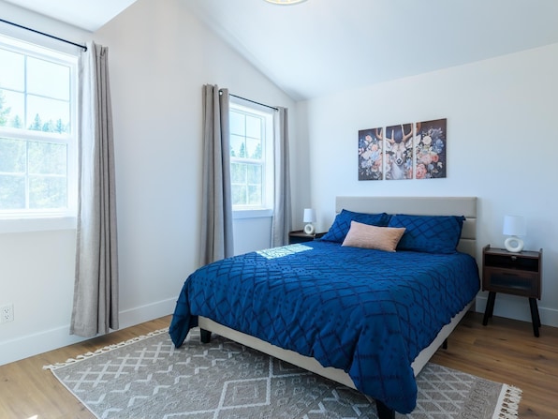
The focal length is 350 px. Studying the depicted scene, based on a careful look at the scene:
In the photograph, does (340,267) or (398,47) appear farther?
(398,47)

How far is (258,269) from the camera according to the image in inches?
93.0

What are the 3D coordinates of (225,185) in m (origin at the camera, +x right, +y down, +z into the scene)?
(-0.56, -0.26, 3.67)

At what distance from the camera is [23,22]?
2451 millimetres

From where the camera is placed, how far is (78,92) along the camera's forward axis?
2692 millimetres

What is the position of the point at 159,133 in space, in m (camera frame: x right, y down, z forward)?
(-1.11, -0.71, 3.28)

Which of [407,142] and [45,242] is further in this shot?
[407,142]

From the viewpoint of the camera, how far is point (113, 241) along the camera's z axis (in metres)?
2.75

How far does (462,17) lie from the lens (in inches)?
111

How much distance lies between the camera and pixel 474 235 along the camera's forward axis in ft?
11.1

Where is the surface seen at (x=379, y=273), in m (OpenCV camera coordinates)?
(0.65, 0.41, 2.25)

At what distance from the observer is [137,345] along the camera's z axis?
265 centimetres

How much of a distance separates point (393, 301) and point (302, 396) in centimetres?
75

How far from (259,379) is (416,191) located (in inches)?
102

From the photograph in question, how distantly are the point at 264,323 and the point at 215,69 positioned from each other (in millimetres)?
2813

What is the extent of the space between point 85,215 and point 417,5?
3068 millimetres

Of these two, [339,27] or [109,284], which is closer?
[109,284]

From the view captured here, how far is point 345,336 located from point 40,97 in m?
2.70

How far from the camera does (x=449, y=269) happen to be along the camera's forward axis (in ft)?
8.60

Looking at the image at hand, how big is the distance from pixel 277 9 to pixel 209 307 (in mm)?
2635

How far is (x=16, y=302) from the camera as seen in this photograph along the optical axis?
2465 millimetres
